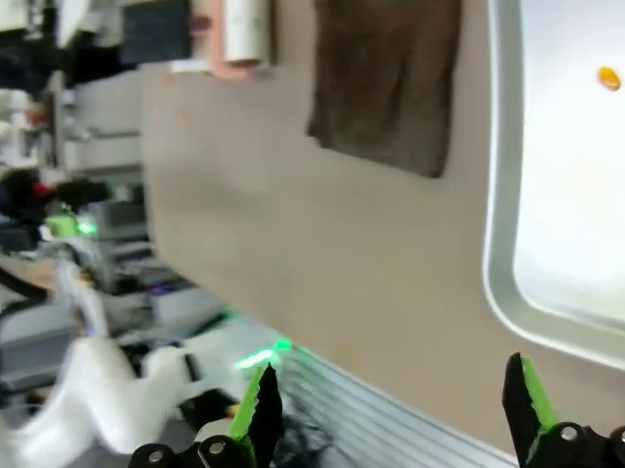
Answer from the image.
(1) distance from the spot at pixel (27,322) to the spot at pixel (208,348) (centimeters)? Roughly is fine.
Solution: 539 cm
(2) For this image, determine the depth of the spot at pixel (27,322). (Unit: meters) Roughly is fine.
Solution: 4.64 m
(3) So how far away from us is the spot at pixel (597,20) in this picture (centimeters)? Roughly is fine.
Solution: 21 cm
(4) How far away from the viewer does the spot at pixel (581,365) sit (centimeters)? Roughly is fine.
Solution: 26 cm
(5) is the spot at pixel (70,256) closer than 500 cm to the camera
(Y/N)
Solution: Y
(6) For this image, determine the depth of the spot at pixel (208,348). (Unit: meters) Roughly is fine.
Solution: 0.77 m
